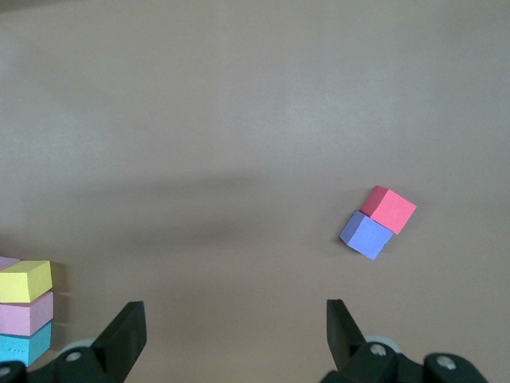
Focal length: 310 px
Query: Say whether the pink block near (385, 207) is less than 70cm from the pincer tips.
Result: yes
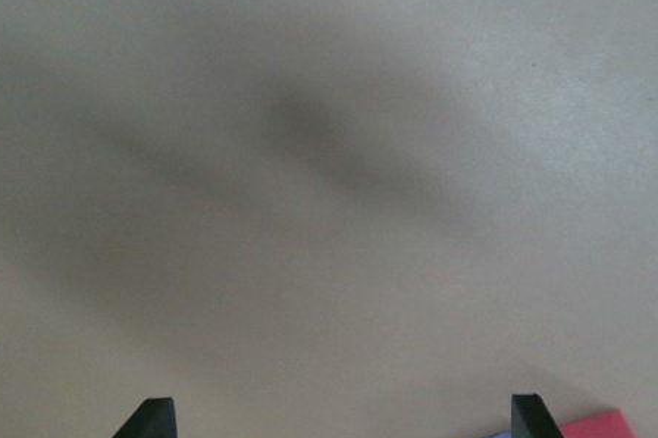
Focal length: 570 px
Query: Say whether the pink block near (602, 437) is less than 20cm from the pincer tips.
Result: no
